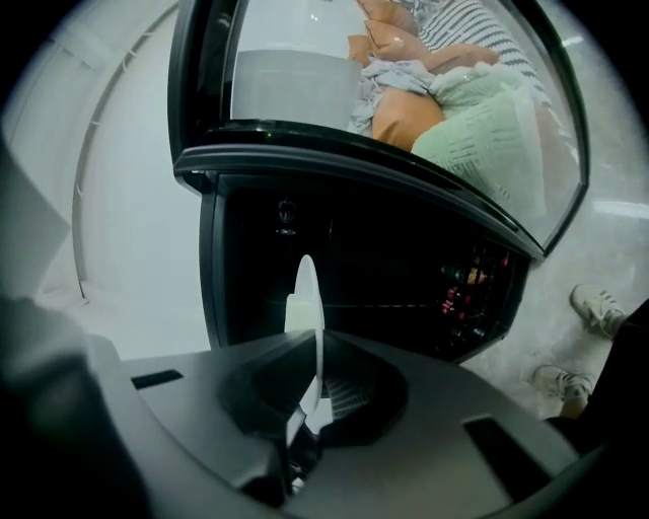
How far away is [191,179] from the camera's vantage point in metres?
0.12

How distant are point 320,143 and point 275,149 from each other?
0.130 ft

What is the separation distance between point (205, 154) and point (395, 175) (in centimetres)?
17.9

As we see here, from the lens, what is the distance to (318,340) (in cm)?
9.7

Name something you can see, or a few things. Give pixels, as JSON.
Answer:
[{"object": "plate", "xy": [309, 305]}]

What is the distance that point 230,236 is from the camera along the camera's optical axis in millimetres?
175

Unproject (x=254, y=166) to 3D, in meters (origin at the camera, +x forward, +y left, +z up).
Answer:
(0.111, 0.059, 0.076)

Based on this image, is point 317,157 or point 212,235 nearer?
point 317,157

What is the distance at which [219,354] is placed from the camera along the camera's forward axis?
50 millimetres

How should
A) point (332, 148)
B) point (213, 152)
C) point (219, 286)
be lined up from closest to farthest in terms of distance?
point (213, 152) → point (332, 148) → point (219, 286)

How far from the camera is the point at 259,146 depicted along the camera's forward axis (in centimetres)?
10.3

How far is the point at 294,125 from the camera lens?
0.10 m

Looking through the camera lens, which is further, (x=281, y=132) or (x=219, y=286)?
(x=219, y=286)

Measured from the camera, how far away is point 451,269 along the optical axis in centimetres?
46.5

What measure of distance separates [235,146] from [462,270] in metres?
0.65

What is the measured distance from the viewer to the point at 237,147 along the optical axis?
0.10 m

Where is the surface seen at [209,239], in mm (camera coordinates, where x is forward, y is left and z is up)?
(155, 135, 21)

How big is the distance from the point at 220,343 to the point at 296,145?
26.1 centimetres
